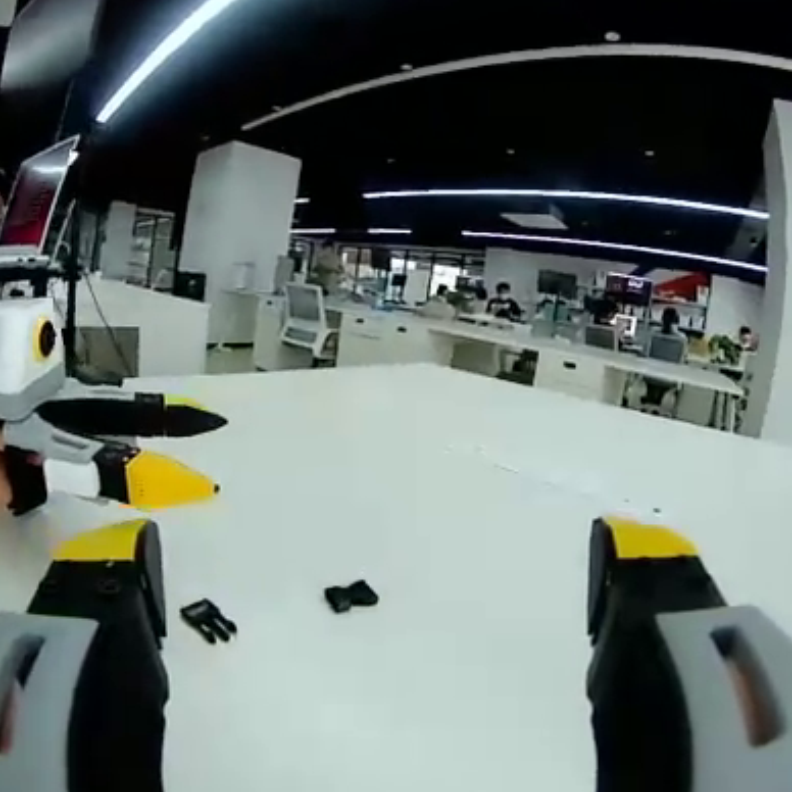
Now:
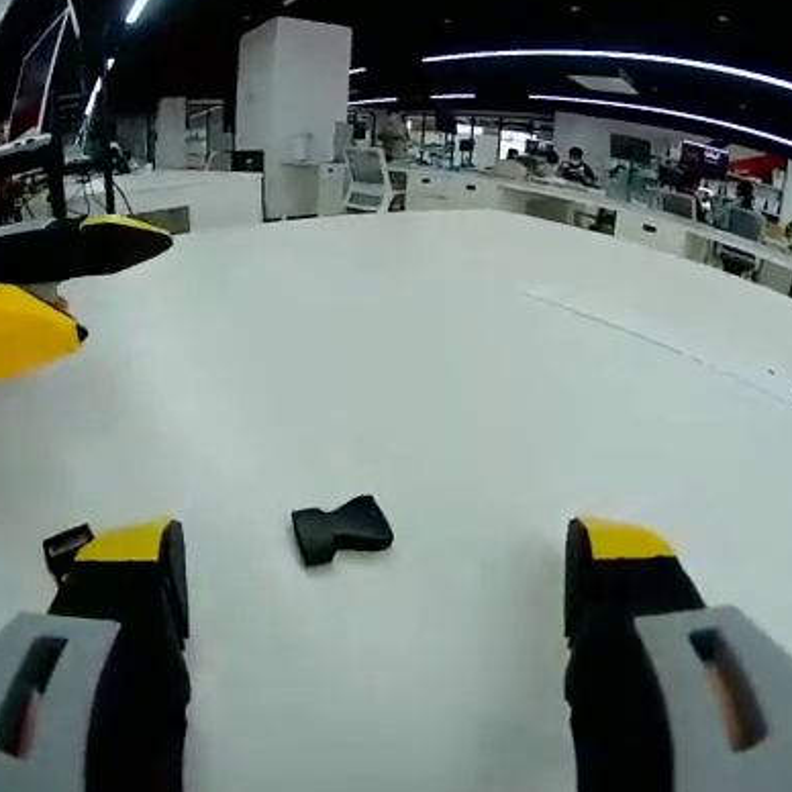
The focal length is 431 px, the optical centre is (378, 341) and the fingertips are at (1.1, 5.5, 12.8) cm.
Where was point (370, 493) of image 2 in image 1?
[364, 579]
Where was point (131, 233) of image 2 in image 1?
[199, 414]
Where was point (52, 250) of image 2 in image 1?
[142, 417]
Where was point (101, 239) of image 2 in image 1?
[178, 416]
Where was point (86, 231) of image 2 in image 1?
[169, 409]
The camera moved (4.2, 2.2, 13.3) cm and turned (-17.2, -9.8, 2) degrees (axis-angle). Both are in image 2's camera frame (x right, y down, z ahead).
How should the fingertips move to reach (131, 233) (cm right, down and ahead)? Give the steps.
Match in image 1: (199, 414)
Lens distortion: too large to triangulate
Depth by eye: about 17.3 cm
Right of the camera: about -11.5 cm
Down from the camera: about -5.1 cm
From the fingertips = (right, down, depth) - fingertips = (-11.5, -5.1, 17.3) - (1.1, 5.5, 12.8) = (-12.6, -10.6, 4.5) cm
Between the fingers? no
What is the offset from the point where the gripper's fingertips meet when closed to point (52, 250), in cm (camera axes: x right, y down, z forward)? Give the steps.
Match in image 1: (142, 417)
Lens distortion: too large to triangulate
Depth by eye: about 15.9 cm
Right of the camera: about -15.6 cm
Down from the camera: about -4.4 cm
From the fingertips = (right, down, depth) - fingertips = (-15.6, -4.4, 15.9) - (1.1, 5.5, 12.8) = (-16.7, -9.9, 3.1) cm
Between the fingers? no
